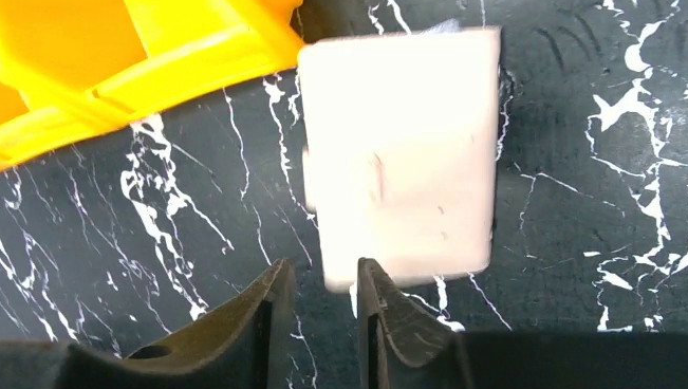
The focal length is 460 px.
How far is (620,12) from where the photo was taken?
0.539 feet

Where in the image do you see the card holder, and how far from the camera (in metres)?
[400,150], 0.135 metres

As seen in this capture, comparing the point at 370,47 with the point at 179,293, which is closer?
the point at 370,47

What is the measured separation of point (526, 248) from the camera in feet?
0.693

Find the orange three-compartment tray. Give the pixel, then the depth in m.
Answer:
(108, 29), 0.230 m

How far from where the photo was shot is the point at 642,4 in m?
0.161

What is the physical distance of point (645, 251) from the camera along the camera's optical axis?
7.50 inches

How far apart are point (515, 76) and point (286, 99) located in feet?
0.354

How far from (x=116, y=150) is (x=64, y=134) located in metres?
0.042

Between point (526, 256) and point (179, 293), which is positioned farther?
point (179, 293)

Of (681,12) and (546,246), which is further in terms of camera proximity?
(546,246)

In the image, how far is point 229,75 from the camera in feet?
0.651

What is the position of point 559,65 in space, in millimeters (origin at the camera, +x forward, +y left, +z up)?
(178, -84, 50)

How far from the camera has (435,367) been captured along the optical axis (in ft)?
0.135

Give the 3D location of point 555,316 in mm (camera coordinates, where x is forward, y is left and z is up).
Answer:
(218, -102, -59)

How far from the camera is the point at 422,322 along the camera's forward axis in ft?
0.290

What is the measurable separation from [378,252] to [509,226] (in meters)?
0.092

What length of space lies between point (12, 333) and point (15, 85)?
37.8 cm

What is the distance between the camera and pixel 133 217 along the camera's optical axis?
313 millimetres
